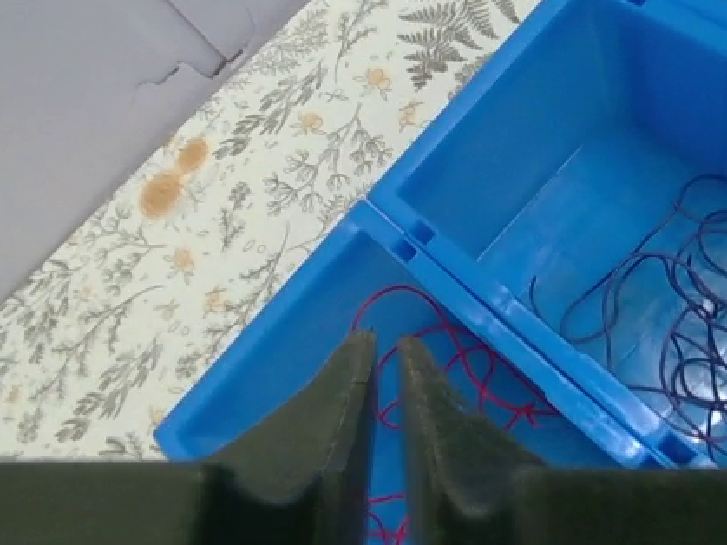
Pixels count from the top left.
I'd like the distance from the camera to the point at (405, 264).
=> About 11.8 inches.
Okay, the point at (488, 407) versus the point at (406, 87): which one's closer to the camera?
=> The point at (488, 407) is in front.
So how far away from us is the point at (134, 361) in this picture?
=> The camera is 19.6 inches from the point at (134, 361).
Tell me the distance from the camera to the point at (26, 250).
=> About 22.2 inches.
